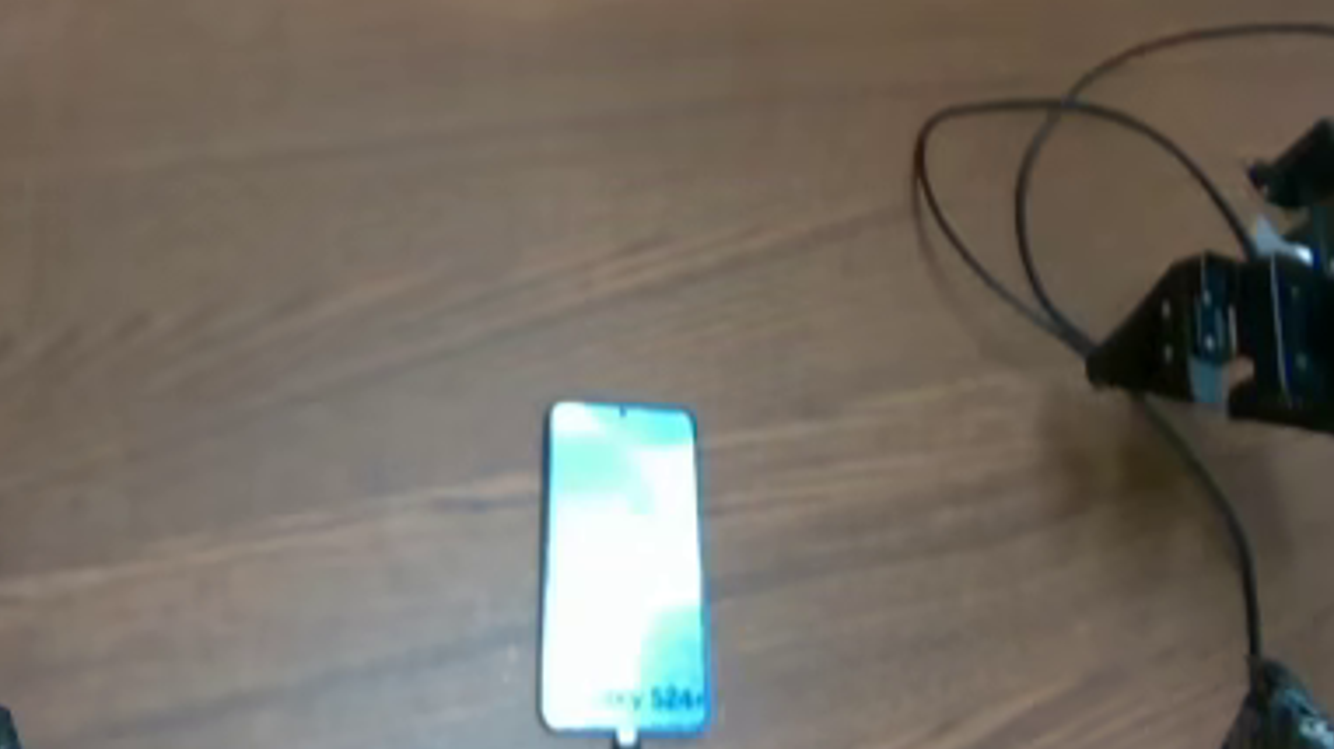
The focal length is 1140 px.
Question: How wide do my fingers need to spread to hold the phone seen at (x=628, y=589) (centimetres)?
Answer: Around 7.4 cm, I'd say.

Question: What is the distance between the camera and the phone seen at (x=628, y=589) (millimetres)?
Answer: Close to 525 mm.

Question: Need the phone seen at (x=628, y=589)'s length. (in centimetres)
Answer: Around 15.5 cm, longest side.

